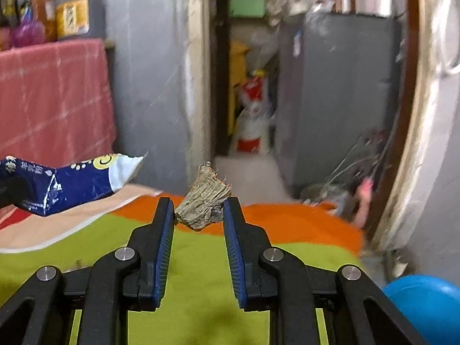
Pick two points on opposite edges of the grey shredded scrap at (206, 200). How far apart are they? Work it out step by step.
Actual span ≈ 2.7 cm
Endpoints: (191, 228), (218, 180)
Apparent span = sqrt((218 - 191)^2 + (228 - 180)^2) = 55 px
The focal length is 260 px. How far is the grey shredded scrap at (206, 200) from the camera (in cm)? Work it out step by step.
Depth = focal length * actual span / apparent span = 260 * 2.7 / 55 = 12.8 cm
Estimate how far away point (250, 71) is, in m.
1.646
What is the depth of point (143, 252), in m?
0.079
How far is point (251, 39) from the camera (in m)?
1.557
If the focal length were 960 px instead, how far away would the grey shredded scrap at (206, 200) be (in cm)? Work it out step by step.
Depth = focal length * actual span / apparent span = 960 * 2.7 / 55 = 47.1 cm
